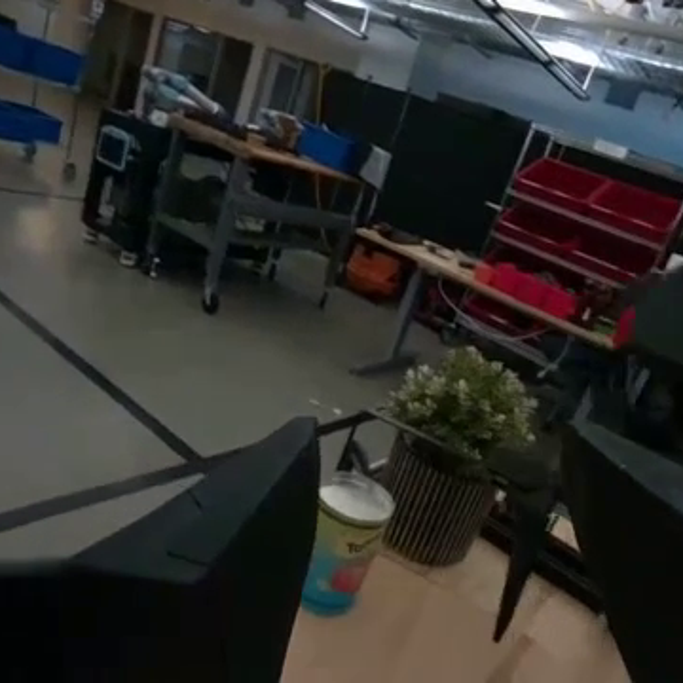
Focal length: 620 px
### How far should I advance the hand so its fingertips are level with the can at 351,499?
Around 329 mm.

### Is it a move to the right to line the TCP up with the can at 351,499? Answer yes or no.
No.

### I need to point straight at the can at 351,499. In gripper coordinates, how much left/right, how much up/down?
Left: 48 mm and down: 230 mm.

